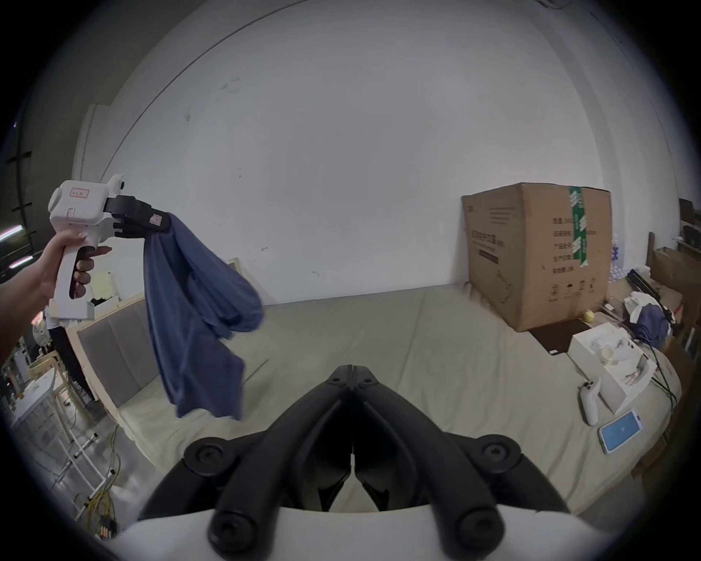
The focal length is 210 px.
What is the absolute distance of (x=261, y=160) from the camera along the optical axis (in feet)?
3.750

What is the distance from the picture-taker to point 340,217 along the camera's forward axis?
46.16 inches

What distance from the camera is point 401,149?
0.993 meters

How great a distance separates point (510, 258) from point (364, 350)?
0.614 meters

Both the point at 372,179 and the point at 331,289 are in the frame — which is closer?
the point at 372,179

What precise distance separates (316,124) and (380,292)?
3.672 feet

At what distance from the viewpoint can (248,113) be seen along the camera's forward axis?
1.046m

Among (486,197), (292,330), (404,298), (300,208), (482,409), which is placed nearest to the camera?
(482,409)

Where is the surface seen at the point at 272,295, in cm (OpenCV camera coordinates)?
(-55.3, 10.5, 140.8)

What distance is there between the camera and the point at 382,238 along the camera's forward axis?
1.166 meters

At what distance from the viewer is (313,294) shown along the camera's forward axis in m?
1.345

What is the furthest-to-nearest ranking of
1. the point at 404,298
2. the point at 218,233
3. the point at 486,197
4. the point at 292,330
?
the point at 218,233 > the point at 404,298 > the point at 292,330 > the point at 486,197

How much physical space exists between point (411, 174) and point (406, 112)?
0.394 m

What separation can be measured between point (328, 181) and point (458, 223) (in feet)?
2.588

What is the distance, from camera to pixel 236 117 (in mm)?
1066

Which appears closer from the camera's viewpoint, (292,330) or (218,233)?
(292,330)

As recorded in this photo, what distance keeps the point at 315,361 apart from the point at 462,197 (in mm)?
1112

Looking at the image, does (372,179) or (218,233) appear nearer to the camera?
(372,179)

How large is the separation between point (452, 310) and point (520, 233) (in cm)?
43.8

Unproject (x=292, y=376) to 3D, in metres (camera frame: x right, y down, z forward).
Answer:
(-0.185, 0.306, 0.606)

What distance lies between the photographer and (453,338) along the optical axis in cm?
64.0

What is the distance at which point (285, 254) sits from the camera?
1300mm

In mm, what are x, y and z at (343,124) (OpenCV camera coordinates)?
(-39, -922, 1000)
